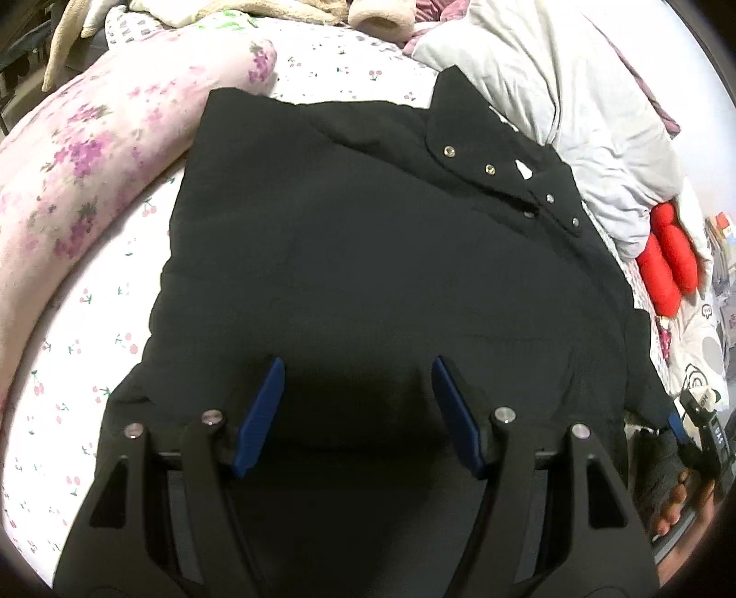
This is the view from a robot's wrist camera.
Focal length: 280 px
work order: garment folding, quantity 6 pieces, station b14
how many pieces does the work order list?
the work order lists 6 pieces.

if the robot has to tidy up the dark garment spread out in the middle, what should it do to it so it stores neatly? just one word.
fold

Tell me whether the spot at pixel column 506, row 180 is closer to the camera than point column 401, row 265. Reply YES or NO.
NO.

What depth does the camera see the black jacket at pixel column 368, row 239 at?
0.174m.

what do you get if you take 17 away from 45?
45 minus 17 is 28.

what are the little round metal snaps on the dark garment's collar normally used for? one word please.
fastening

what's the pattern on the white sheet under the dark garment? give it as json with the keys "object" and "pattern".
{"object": "white sheet", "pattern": "small red cherry-like prints"}

